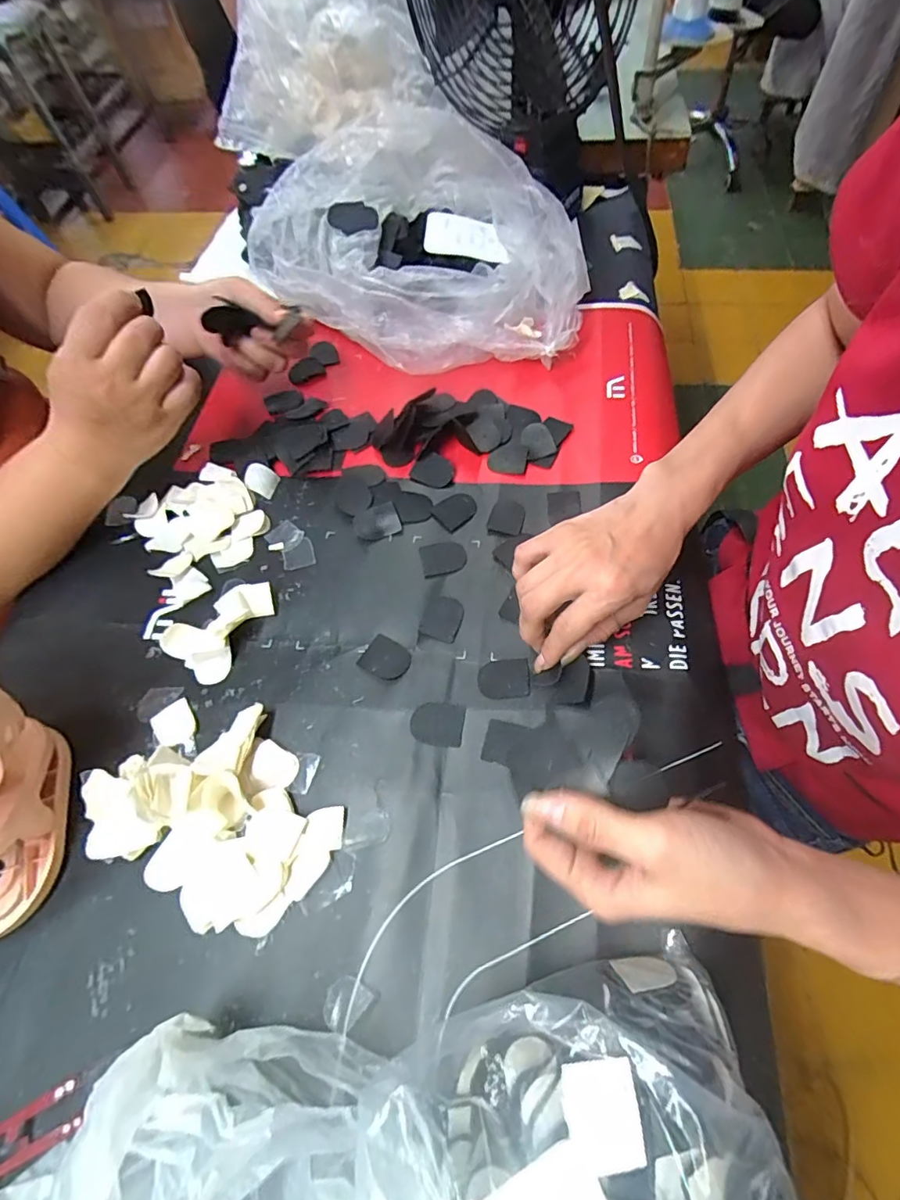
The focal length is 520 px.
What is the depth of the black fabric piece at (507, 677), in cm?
35.4
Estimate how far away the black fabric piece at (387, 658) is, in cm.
36.2
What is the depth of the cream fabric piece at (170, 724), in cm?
34.3
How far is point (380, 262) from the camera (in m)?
0.458
